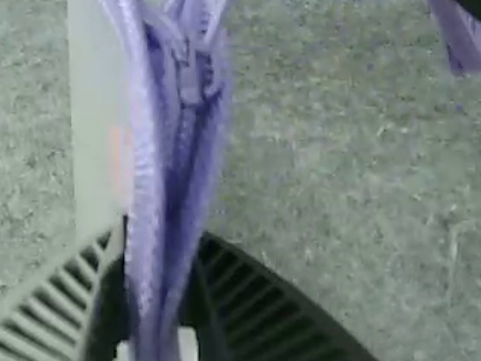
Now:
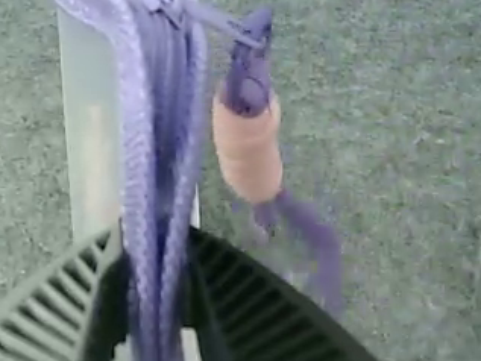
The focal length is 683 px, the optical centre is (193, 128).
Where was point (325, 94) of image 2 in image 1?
[283, 89]
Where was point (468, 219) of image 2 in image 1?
[437, 210]
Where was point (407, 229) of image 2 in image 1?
[376, 227]
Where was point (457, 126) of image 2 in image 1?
[421, 112]
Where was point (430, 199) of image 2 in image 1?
[397, 193]
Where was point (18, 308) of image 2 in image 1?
on the gripper
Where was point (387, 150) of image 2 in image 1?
[351, 145]
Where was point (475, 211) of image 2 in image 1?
[445, 202]
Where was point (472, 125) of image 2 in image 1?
[436, 109]
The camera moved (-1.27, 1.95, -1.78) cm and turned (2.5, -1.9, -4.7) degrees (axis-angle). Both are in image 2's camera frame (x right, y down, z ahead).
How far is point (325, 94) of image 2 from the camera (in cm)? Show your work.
Same point in image 1: (283, 89)
Lens distortion: small
Corrected for the turn = (283, 89) rotated by (-2.5, 1.9, 4.7) degrees = (308, 127)
Shift in y = 127 − 94 = 33 px
Pixels from centre = 127 − 128 = -1 px
Depth = (focal length × move down − pixels from centre × move ahead) ÷ shift = (683 × 1.95 − (-1) × (-1.78)) ÷ 33 = (1331.85 − 1.78) ÷ 33 = 1330.07 ÷ 33 = 40.3 cm
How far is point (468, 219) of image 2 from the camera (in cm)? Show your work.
Same point in image 1: (437, 210)
Lens distortion: small
Corrected for the turn = (437, 210) rotated by (-2.5, 1.9, 4.7) degrees = (456, 263)
Shift in y = 263 − 219 = 44 px
Pixels from centre = 263 − 128 = 135 px
Depth = (focal length × move down − pixels from centre × move ahead) ÷ shift = (683 × 1.95 − 135 × (-1.78)) ÷ 44 = (1331.85 − (-240.3)) ÷ 44 = 1572.15 ÷ 44 = 35.7 cm
